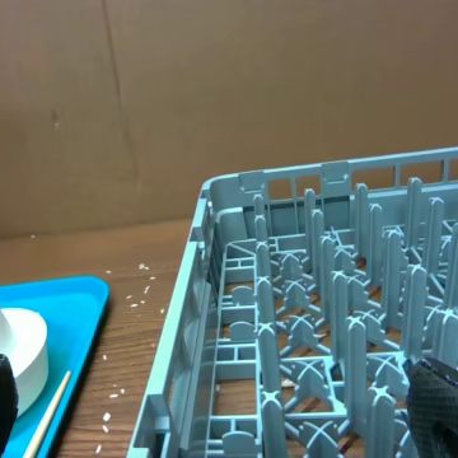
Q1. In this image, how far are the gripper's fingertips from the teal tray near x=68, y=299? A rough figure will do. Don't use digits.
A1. forty-two centimetres

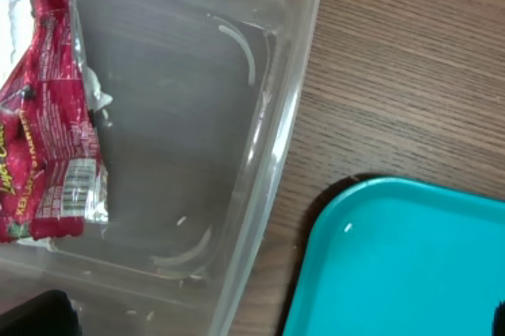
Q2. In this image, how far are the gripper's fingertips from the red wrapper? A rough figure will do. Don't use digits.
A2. eighteen centimetres

